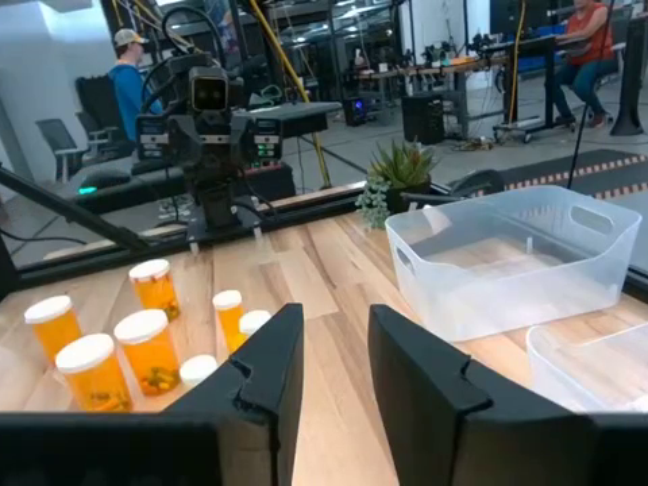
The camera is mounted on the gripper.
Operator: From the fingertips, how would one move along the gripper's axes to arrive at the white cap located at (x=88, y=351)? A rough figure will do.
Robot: The TCP reaches the white cap located at (x=88, y=351) after a tool-frame translation of 0.18 m left, 0.15 m down and 0.20 m forward.
